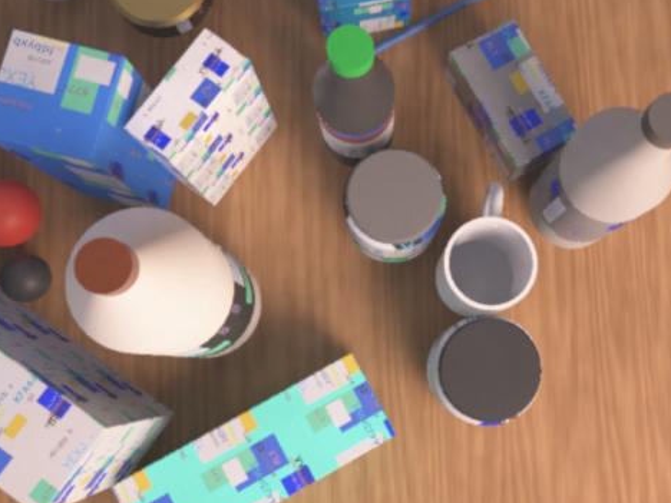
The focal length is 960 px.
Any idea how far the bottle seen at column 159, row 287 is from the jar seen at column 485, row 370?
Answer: 10.3 inches
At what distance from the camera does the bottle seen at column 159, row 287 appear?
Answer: 21.8 inches
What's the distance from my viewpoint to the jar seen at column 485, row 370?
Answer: 27.6 inches
